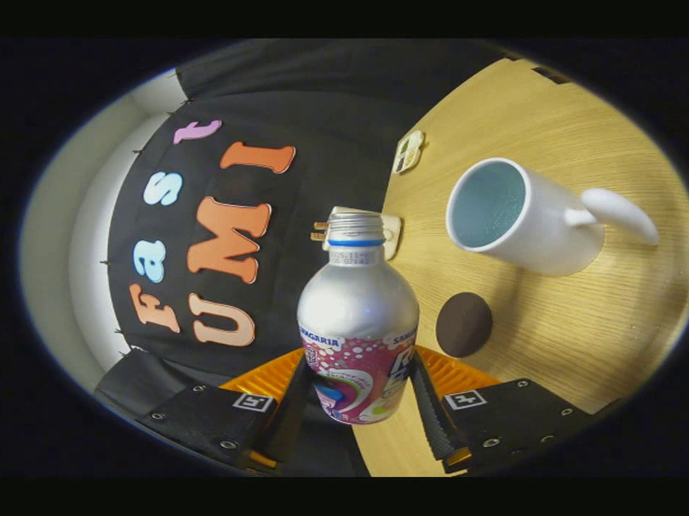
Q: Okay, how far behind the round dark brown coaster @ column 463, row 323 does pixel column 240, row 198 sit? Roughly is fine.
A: approximately 48 centimetres
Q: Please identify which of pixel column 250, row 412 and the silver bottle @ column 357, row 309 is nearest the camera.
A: pixel column 250, row 412
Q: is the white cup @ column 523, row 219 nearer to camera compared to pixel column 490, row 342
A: yes
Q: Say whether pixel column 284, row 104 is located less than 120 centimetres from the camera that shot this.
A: yes
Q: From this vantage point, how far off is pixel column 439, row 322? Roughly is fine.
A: approximately 22 centimetres
